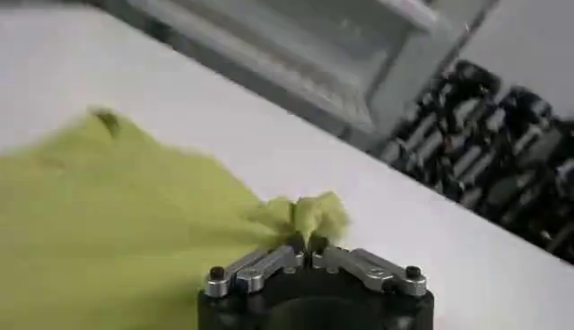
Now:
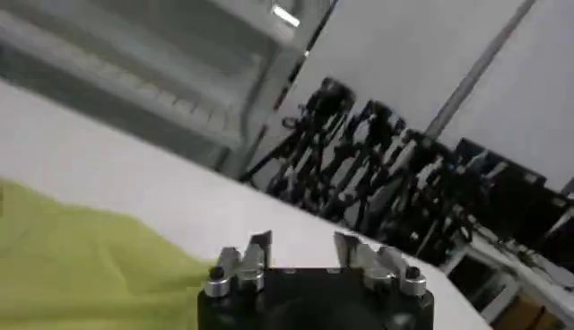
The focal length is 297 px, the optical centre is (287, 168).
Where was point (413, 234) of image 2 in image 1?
[543, 232]
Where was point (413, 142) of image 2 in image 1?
[555, 131]
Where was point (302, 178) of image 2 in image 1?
[427, 165]
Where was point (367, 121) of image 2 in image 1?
[503, 108]
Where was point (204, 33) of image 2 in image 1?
[339, 18]
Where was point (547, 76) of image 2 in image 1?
out of view
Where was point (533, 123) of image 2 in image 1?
out of view
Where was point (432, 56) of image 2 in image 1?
out of view
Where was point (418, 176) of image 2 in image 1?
[558, 169]
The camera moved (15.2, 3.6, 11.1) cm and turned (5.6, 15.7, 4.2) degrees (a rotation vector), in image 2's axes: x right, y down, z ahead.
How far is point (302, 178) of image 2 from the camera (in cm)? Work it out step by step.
Match in image 1: (427, 165)
Lens distortion: small
Corrected for the turn = (427, 165) rotated by (-5.6, -15.7, -4.2) degrees = (338, 187)
Disparity in x = 338 - 302 = 36 px
Pixels from centre = 338 - 287 = 51 px
Depth = (focal length * move right - pixels from centre * move ahead) / disparity = (297 * 15.2 - 51 * 11.1) / 36 = (4514.4 - 566.1) / 36 = 3948.3 / 36 = 109.7 cm
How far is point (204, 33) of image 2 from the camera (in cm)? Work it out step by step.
Match in image 1: (339, 18)
Lens distortion: small
Corrected for the turn = (339, 18) rotated by (-5.6, -15.7, -4.2) degrees = (247, 53)
Disparity in x = 247 - 204 = 43 px
Pixels from centre = 247 - 287 = -40 px
Depth = (focal length * move right - pixels from centre * move ahead) / disparity = (297 * 15.2 - (-40) * 11.1) / 43 = (4514.4 - (-444)) / 43 = 4958.4 / 43 = 115.3 cm
